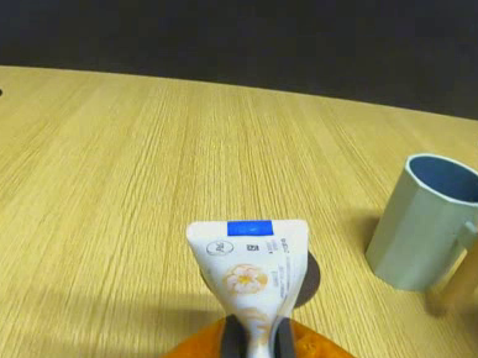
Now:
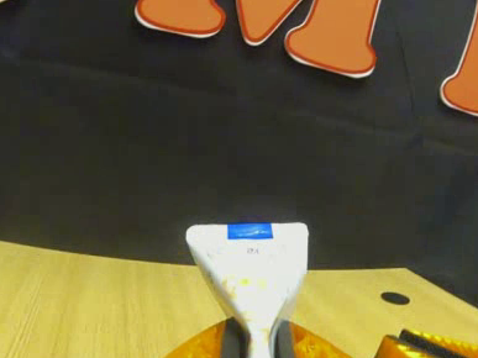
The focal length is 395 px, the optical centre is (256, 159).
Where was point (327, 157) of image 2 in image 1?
[443, 3]
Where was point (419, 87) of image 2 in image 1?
out of view
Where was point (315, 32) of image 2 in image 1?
out of view
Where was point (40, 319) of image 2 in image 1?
[167, 140]
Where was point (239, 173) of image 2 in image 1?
[360, 9]
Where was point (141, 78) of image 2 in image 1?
out of view
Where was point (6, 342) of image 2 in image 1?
[135, 162]
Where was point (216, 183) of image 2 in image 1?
[338, 17]
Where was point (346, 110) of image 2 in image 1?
out of view
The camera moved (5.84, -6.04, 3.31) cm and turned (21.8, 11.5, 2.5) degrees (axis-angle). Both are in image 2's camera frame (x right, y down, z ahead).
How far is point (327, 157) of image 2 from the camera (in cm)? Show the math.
In image 1: (443, 3)
Lens distortion: too large to triangulate
Depth: about 63.4 cm
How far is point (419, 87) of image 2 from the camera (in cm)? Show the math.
In image 1: out of view, so can't triangulate
Depth: about 64.1 cm
